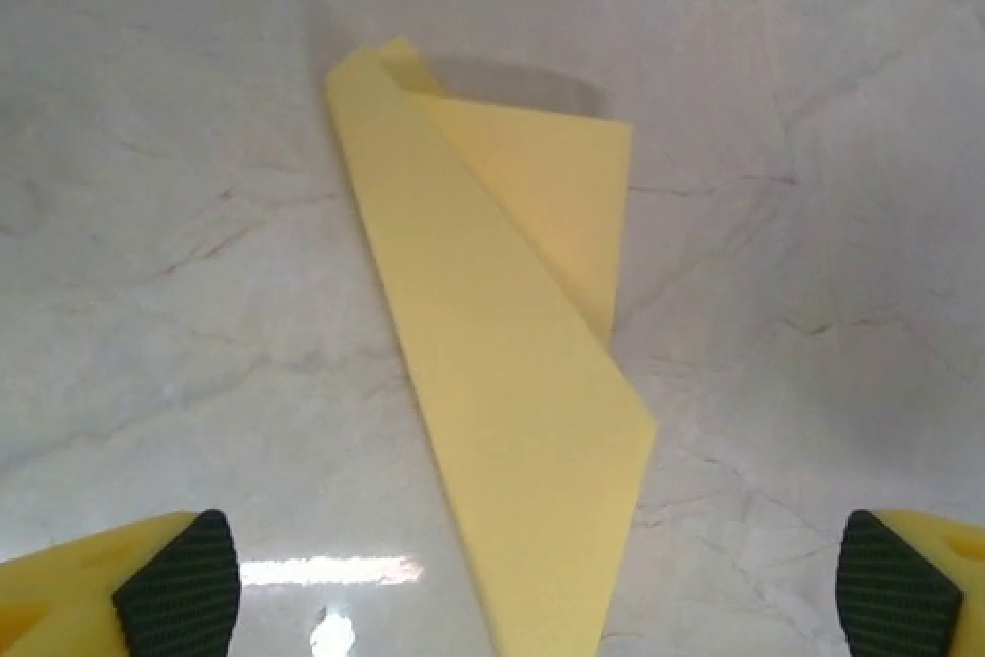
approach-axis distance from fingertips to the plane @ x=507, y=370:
10.3 centimeters.
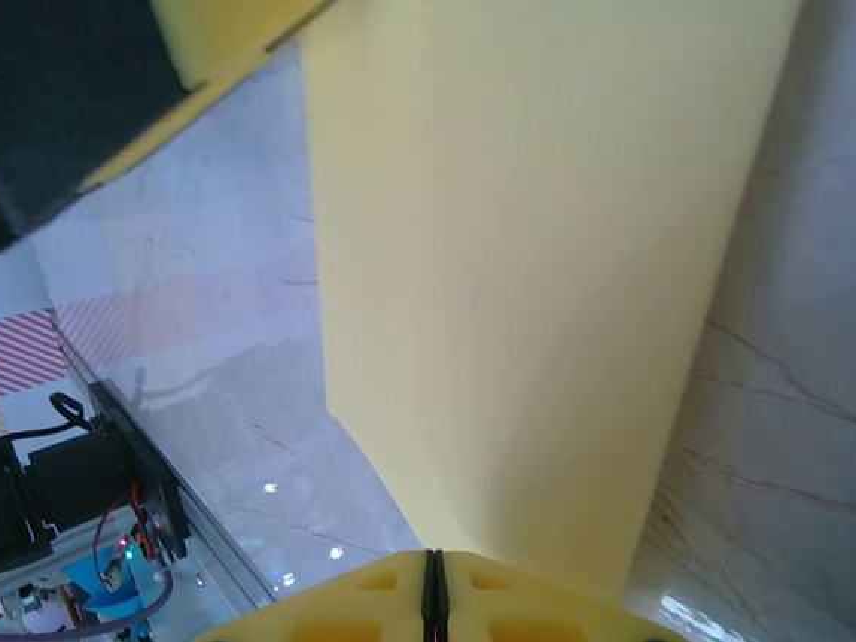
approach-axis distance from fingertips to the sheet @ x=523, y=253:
2.2 centimeters.
